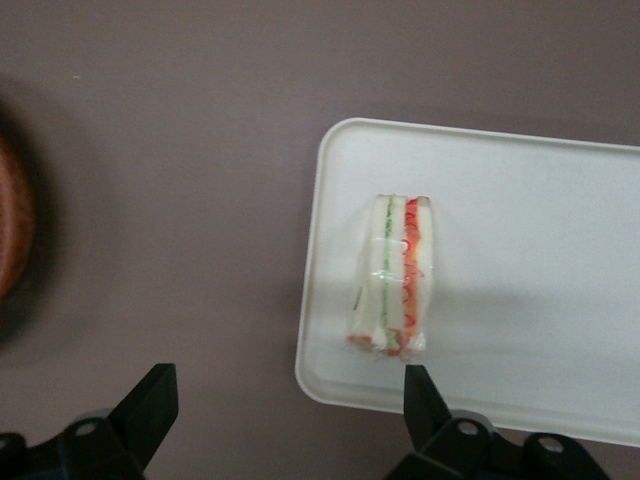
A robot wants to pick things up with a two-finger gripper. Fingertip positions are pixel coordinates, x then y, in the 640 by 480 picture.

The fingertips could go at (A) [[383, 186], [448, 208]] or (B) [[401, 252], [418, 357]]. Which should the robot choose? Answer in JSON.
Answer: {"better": "B", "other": "slips"}

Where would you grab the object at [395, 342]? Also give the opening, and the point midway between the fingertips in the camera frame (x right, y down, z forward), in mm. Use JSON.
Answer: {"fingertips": [[343, 292], [447, 321]], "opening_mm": 80, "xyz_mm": [54, 46, 291]}

